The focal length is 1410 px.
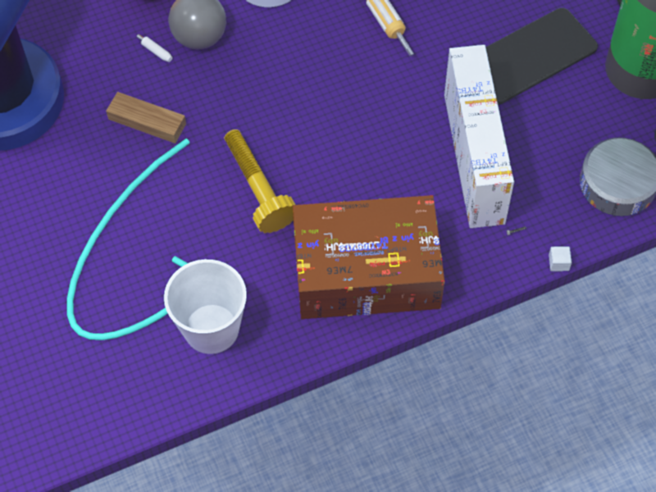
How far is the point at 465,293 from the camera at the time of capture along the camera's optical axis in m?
1.506

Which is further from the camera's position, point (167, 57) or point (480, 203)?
point (167, 57)

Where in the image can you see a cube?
(560, 258)

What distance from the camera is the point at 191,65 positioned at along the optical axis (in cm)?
165.0

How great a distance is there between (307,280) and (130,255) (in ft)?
0.708

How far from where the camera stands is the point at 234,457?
7.802 ft

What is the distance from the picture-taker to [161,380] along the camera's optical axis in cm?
146.1

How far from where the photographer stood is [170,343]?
148.1 centimetres

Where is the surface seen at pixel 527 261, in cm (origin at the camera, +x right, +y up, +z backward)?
(21.6, -1.7, -152.3)

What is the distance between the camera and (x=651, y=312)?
2500mm

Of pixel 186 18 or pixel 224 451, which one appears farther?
pixel 224 451

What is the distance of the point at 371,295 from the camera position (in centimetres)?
145.4

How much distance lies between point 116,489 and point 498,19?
1.107 m

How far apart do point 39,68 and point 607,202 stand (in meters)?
0.655

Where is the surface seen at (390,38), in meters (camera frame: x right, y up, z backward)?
(0.074, 0.245, -1.665)

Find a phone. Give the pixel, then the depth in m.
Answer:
(537, 52), 1.644 m

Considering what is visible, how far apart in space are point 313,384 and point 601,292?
1.165 m

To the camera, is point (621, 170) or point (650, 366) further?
point (650, 366)

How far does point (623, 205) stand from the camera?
1.523 metres
